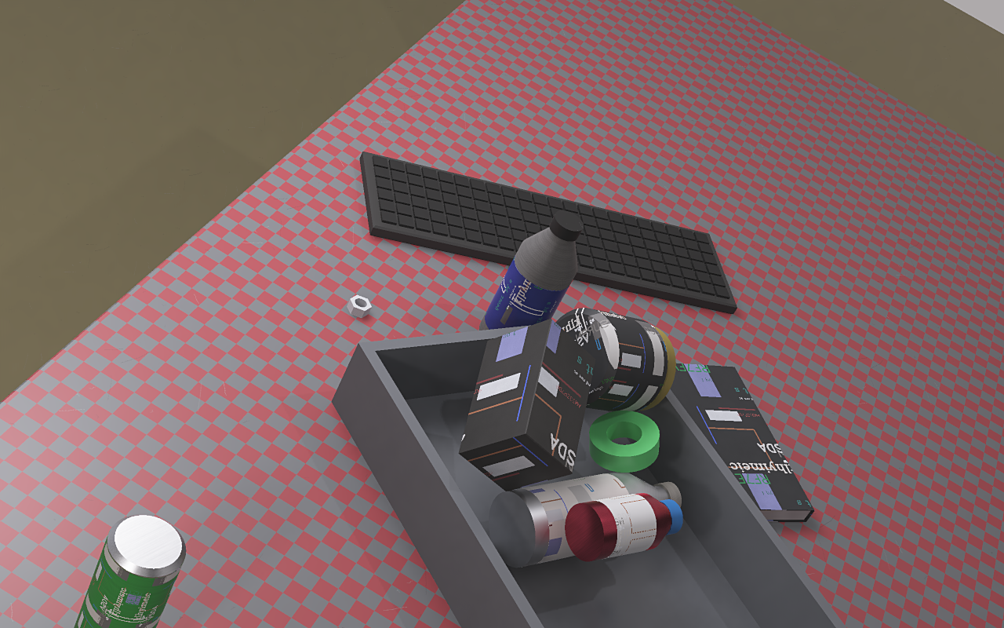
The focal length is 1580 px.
**Quick check: width of the box located at (x=528, y=407)?**
about 10 centimetres

**Find the true width of the bottle located at (x=620, y=525).**
about 5 centimetres

**Figure out the length of the box located at (x=528, y=407).**
about 15 centimetres

**From this vantage point, how far off is the bottle located at (x=620, y=525)?**
about 131 centimetres

